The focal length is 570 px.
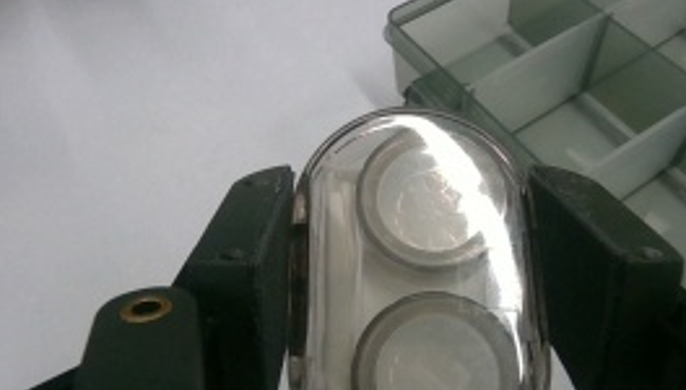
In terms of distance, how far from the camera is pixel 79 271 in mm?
222

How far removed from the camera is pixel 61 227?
0.234m

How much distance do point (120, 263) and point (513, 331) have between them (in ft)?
0.586

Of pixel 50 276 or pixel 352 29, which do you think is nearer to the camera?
pixel 50 276

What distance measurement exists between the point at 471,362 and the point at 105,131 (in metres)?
0.225

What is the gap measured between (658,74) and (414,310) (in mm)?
160

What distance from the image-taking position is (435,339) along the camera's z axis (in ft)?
0.265

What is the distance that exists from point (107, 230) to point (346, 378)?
17.5 centimetres

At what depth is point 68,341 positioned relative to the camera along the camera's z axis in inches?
8.12

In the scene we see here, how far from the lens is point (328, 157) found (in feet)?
0.309

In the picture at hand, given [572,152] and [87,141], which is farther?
[87,141]

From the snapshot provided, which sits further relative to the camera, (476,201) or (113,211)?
(113,211)

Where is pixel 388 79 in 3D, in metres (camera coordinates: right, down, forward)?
(0.021, -0.051, 0.254)

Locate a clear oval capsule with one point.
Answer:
(411, 302)

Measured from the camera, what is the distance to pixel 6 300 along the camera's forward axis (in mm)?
219

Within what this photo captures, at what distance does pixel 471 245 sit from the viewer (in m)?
0.083

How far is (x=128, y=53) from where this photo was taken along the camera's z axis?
0.939ft

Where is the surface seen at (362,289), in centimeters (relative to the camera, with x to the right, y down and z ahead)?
(0.3, 1.4, 8.4)
